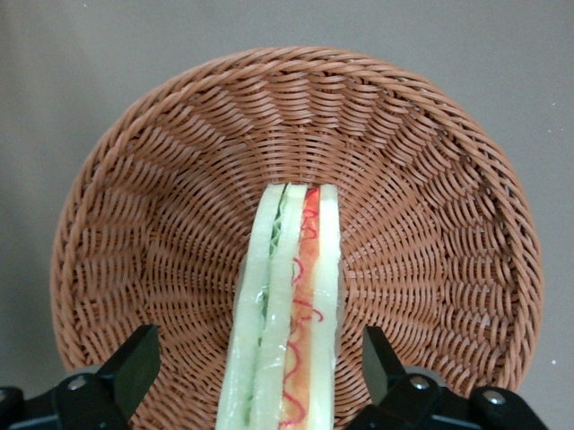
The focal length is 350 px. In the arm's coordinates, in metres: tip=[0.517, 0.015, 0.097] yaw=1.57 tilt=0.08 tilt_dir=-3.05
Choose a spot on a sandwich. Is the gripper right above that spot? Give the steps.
Sandwich: pixel (287, 313)
Going straight down, the gripper lands at: (263, 330)
Offset right in the picture: about 0.011 m
Offset up in the picture: about 0.007 m
Picture right, in the arm's axes = (cos(yaw), sin(yaw)) = (cos(1.57), sin(1.57)) = (0.001, 1.000)
Picture up, in the arm's axes = (-sin(yaw), cos(yaw)) = (-1.000, 0.001)
Move = offset right * picture right + offset up * picture up = 0.011 * (0.001, 1.000) + 0.007 * (-1.000, 0.001) = (-0.007, 0.011) m
New position = tip + move = (0.517, 0.015) + (-0.007, 0.011) = (0.510, 0.026) m
Distance to move = sqrt((-0.007)^2 + 0.011^2) = 0.013 m
Lined up (within 0.02 m)? 0.013 < 0.02, so yes
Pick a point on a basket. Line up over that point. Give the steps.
Basket: pixel (152, 179)
Going straight down, the gripper lands at: (263, 330)
Offset right in the picture: about -0.078 m
Offset up in the picture: about 0.073 m
Picture right, in the arm's axes = (cos(yaw), sin(yaw)) = (cos(1.57), sin(1.57)) = (0.001, 1.000)
Picture up, in the arm's axes = (-sin(yaw), cos(yaw)) = (-1.000, 0.001)
Move = offset right * picture right + offset up * picture up = -0.078 * (0.001, 1.000) + 0.073 * (-1.000, 0.001) = (-0.073, -0.078) m
New position = tip + move = (0.517, 0.015) + (-0.073, -0.078) = (0.444, -0.063) m
Distance to move = sqrt((-0.073)^2 + (-0.078)^2) = 0.107 m
Already lined up (within 0.02 m)? 0.107 >= 0.02, so no
